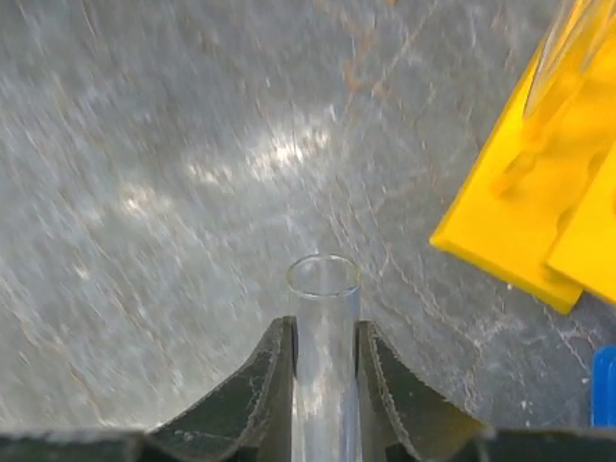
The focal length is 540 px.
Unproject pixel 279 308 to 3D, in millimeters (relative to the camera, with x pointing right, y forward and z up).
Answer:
(-15, 292, -42)

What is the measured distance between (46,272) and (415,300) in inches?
8.18

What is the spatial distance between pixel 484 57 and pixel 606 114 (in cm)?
6.8

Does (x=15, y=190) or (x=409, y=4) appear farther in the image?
(x=15, y=190)

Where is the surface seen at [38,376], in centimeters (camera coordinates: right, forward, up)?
(-15.3, 30.9, -8.3)

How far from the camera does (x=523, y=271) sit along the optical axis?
25.9cm

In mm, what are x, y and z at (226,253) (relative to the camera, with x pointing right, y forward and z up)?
(-44, 299, -12)

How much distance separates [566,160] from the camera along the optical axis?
260 millimetres

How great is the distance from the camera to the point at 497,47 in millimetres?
286

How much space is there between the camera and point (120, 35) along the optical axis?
12.56 inches

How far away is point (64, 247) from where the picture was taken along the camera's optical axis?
1.028 feet

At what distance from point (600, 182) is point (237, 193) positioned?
0.18 m

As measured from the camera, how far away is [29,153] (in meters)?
0.32

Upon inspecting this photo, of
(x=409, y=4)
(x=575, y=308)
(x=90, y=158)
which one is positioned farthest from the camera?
(x=90, y=158)

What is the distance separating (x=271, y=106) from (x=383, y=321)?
131 mm

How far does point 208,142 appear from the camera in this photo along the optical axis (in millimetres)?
306

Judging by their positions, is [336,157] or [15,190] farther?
[15,190]

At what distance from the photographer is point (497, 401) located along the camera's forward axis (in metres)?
0.27

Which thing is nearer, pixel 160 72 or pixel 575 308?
pixel 575 308

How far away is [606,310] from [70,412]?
11.62 inches

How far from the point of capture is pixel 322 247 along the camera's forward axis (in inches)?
11.47

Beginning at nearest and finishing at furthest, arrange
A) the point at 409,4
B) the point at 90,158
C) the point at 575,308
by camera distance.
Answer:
the point at 575,308 < the point at 409,4 < the point at 90,158

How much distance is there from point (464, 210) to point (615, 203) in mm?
85
